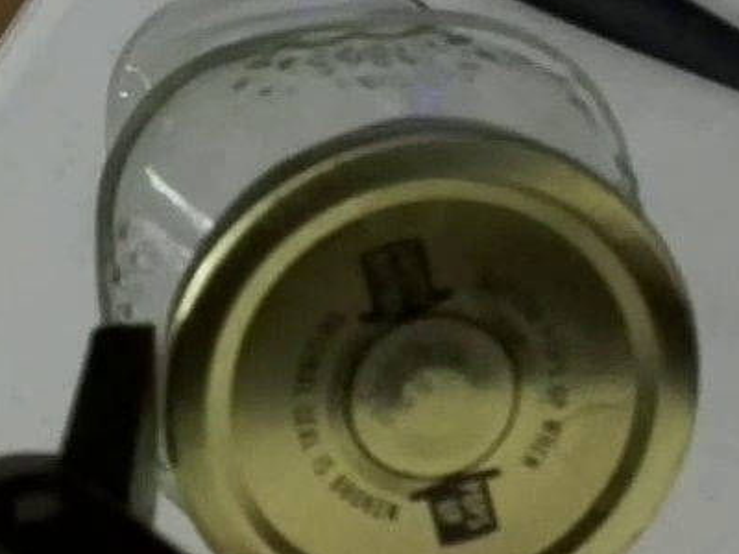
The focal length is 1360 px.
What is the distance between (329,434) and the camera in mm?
160

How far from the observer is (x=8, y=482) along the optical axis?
11.5cm

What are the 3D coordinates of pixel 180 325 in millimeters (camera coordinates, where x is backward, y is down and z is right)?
(-155, 6, -22)

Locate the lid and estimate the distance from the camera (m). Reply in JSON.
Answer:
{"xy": [433, 396], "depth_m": 0.161}

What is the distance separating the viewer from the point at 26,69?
12.60 inches

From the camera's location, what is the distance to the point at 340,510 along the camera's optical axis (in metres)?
0.163

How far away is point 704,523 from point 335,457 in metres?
0.242

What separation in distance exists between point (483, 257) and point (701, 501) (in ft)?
0.787

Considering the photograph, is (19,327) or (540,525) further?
(19,327)

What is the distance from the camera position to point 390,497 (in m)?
0.164

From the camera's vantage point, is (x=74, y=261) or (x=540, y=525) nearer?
(x=540, y=525)

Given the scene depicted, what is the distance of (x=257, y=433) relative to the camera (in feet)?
0.520

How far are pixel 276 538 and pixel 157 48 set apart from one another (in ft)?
0.554

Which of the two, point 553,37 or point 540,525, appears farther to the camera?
point 553,37

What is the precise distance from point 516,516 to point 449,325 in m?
0.026

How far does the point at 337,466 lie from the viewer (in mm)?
161

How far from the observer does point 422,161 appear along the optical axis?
156mm

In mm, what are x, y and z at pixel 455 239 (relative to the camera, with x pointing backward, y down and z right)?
(-157, -4, 10)
